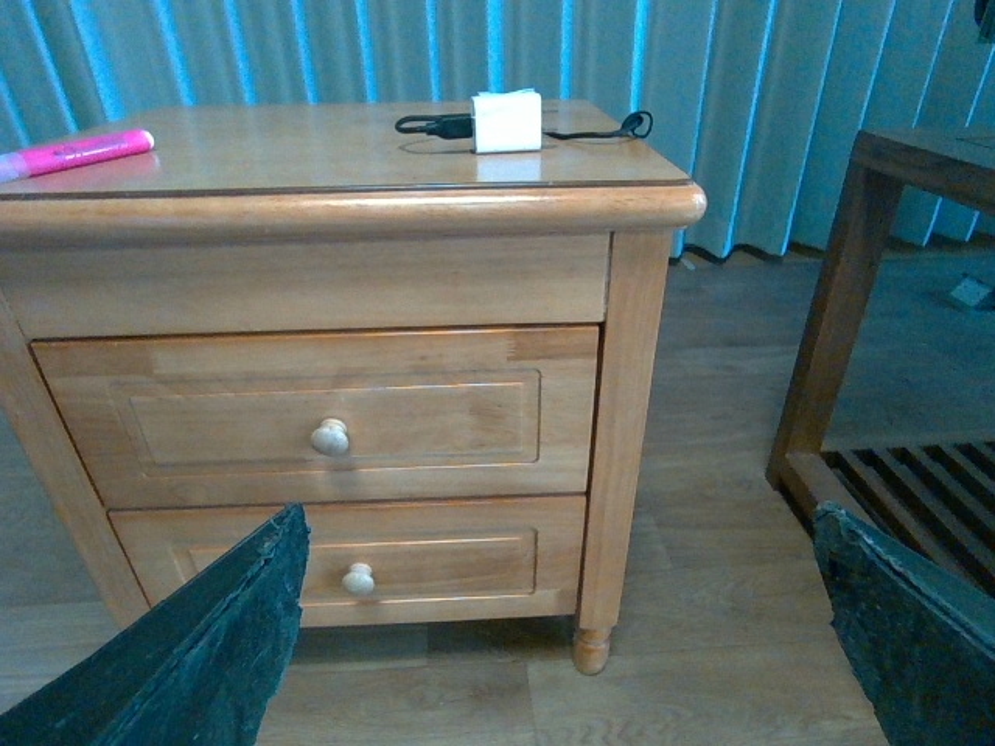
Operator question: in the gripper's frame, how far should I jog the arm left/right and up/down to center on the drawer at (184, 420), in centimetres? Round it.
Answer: left 23 centimetres and down 17 centimetres
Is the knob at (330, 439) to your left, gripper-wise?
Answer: yes
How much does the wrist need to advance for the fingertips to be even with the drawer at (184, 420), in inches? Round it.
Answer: around 11 inches
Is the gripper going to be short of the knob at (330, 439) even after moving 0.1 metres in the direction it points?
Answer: yes
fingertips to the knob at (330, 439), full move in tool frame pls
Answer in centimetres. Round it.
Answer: left 12 centimetres, down 17 centimetres and forward 27 centimetres
